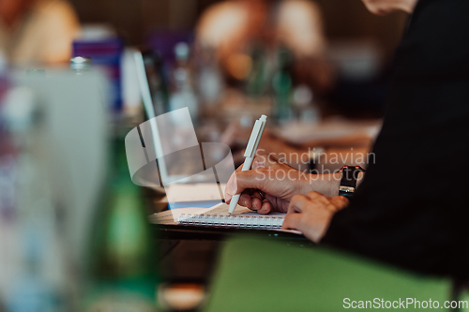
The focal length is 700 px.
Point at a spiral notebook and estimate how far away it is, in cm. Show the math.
Location: (219, 217)
Endpoints: (151, 215), (282, 220)
Apparent size = √((282 − 151)² + (220 − 215)²) = 131 px
True size ≈ 16.8 cm
Distance from the camera = focal length × true size ÷ apparent size = 700 × 16.8 ÷ 131 = 89.8 cm
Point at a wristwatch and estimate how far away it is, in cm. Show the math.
Location: (349, 180)
Endpoints: (344, 195), (353, 166)
Apparent size = √((353 − 344)² + (195 − 166)²) = 30 px
True size ≈ 4.1 cm
Distance from the camera = focal length × true size ÷ apparent size = 700 × 4.1 ÷ 30 = 95.7 cm
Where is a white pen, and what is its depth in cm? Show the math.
Location: (249, 154)
Endpoints: (229, 215), (263, 115)
Apparent size = √((263 − 229)² + (215 − 115)²) = 106 px
True size ≈ 13.6 cm
Distance from the camera = focal length × true size ÷ apparent size = 700 × 13.6 ÷ 106 = 89.8 cm
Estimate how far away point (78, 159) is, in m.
0.673
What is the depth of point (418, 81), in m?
0.774
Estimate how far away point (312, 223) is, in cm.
82.7
